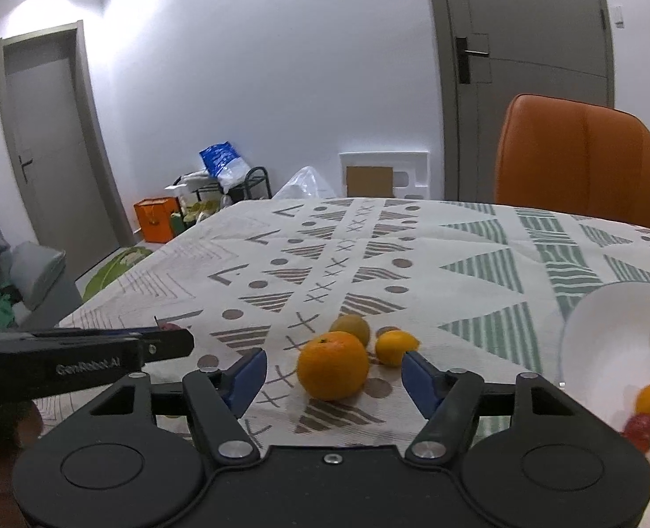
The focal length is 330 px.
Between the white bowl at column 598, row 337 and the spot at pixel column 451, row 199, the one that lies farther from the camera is the spot at pixel column 451, row 199.
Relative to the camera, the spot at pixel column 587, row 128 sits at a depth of nineteen inches.
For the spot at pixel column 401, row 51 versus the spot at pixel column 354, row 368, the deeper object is the spot at pixel column 401, row 51.
